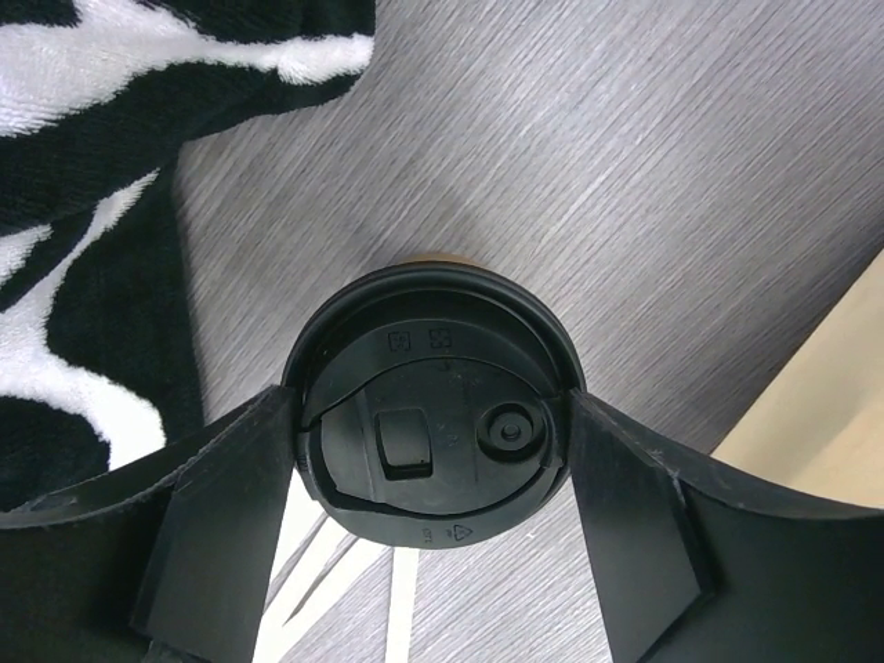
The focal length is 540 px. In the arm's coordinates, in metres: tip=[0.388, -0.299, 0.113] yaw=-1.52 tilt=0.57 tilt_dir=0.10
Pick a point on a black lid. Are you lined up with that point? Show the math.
Black lid: at (434, 372)
Where the gripper would land: (431, 400)
Gap right in the image ≈ 0.002 m
Gap up in the image ≈ 0.011 m
Image right, in the arm's axes = (cos(yaw), sin(yaw)) = (cos(-1.52), sin(-1.52)) = (0.051, -0.999)
Image up, in the arm's axes = (-sin(yaw), cos(yaw)) = (0.999, 0.051)
Move = gap right * image right + gap up * image up = 0.002 * (0.051, -0.999) + 0.011 * (0.999, 0.051) = (0.011, -0.001) m
New position = tip + move = (0.388, -0.299) + (0.011, -0.001) = (0.399, -0.300) m
Length of the move = sqrt(0.011^2 + (-0.001)^2) = 0.011 m
Lined up (within 0.02 m)? 0.011 < 0.02, so yes
